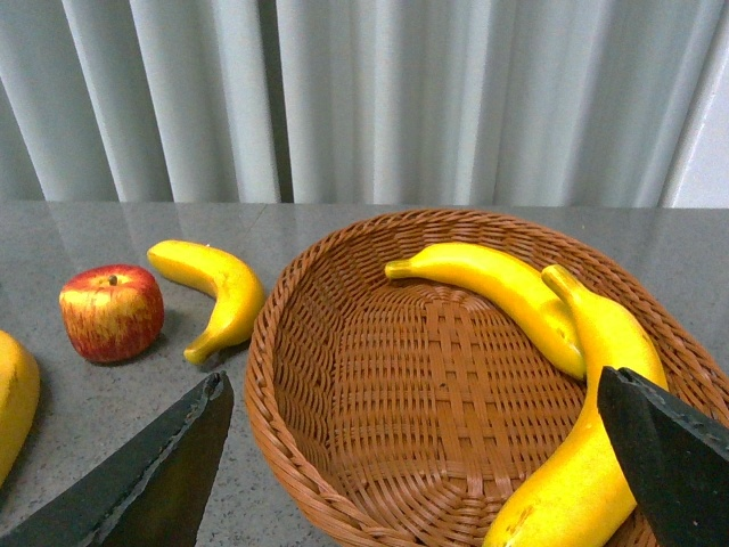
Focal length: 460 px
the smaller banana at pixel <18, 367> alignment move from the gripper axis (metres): 0.23 to the left, then 0.12 down
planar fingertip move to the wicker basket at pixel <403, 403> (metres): 0.02 to the right, then 0.15 down
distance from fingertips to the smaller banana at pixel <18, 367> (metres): 0.30
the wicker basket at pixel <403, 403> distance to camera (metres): 0.29
